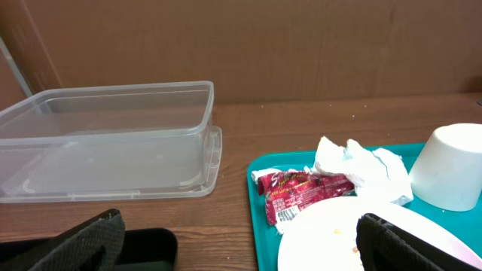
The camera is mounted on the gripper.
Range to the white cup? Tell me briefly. Looking through the camera, the white cup is about 28.1cm away.
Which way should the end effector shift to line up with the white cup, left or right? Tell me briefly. Relative to my fingers, the white cup is on my right.
